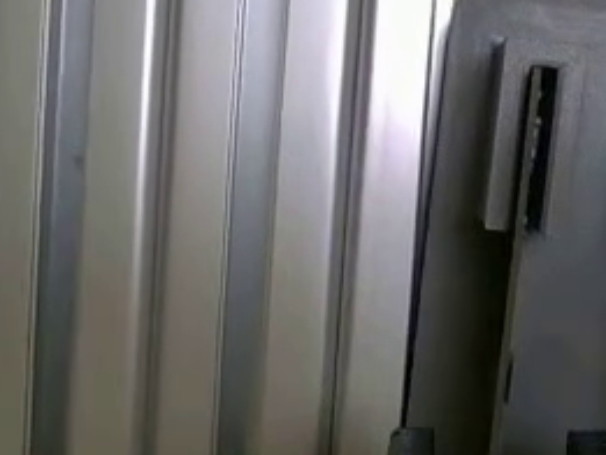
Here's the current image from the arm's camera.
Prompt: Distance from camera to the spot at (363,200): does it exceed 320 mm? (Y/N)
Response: N

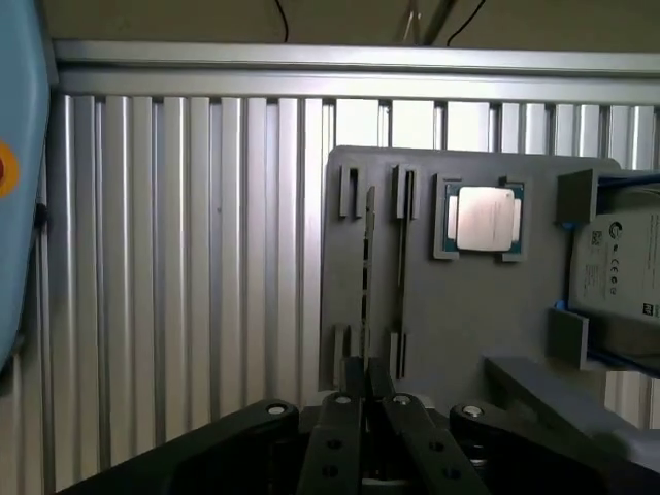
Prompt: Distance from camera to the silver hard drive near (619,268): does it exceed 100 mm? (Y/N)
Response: Y

